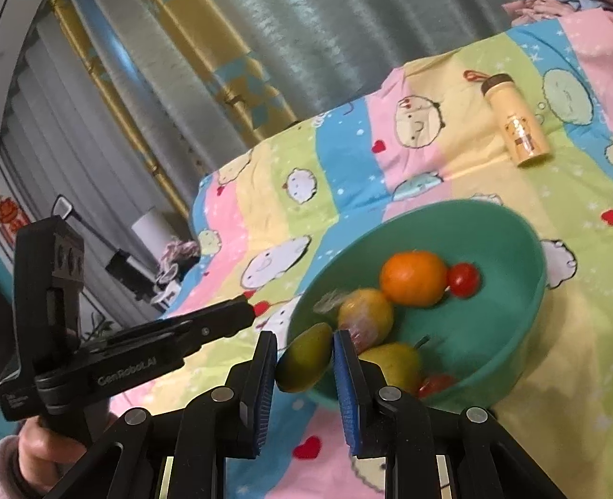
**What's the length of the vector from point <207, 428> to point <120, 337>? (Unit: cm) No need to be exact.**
15 centimeters

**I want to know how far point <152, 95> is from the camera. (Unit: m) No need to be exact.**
1.02 meters

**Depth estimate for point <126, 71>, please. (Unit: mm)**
943 millimeters

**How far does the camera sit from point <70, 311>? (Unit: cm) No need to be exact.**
13 centimeters

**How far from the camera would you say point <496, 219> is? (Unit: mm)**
201 millimeters

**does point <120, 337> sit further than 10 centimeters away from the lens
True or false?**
true

